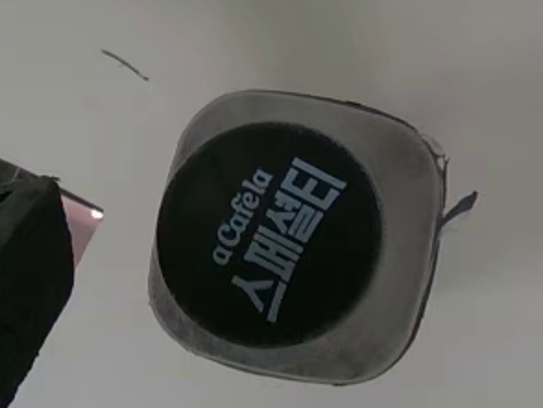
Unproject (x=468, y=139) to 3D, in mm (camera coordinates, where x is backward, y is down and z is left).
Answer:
(-281, -26, -78)

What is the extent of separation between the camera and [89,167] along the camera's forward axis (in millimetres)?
298

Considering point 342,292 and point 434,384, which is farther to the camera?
point 434,384

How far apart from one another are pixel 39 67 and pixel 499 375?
219 millimetres

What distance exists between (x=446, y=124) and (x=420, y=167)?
0.13m

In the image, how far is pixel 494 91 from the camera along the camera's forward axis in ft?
0.92

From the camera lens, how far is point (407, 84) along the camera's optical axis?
28.4cm

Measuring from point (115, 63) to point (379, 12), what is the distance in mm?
108

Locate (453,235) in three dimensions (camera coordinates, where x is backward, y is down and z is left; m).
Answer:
(-0.280, 0.012, -0.071)

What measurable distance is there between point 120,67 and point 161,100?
0.071ft

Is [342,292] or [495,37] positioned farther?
[495,37]

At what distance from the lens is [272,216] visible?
12.2cm

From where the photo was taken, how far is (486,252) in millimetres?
278

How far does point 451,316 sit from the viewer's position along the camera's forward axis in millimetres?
278

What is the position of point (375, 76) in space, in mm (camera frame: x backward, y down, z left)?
(-286, -51, -42)

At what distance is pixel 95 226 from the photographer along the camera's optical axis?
0.30m

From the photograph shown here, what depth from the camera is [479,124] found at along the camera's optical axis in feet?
0.92

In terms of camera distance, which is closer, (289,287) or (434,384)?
(289,287)

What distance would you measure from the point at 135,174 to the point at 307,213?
185 millimetres

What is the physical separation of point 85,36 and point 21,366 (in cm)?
21.9

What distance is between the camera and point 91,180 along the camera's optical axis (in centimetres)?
29.8
